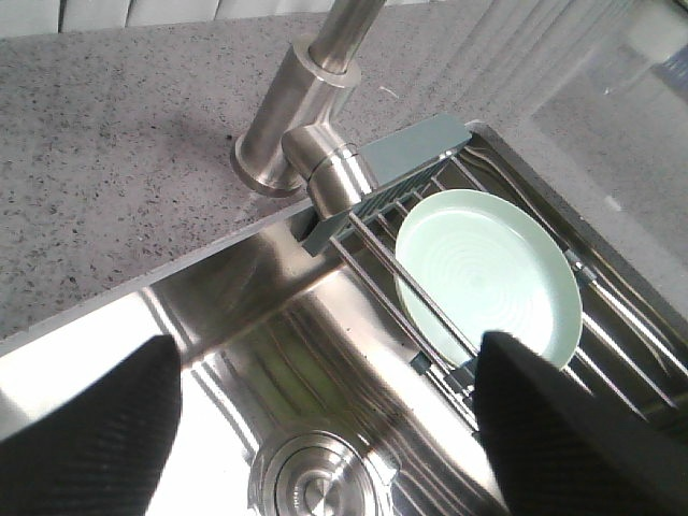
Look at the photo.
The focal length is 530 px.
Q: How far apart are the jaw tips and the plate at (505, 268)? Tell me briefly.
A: 16.2in.
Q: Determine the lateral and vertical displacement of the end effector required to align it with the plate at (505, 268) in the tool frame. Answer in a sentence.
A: It's 6.6in to the right and 5.4in down in the gripper's frame.
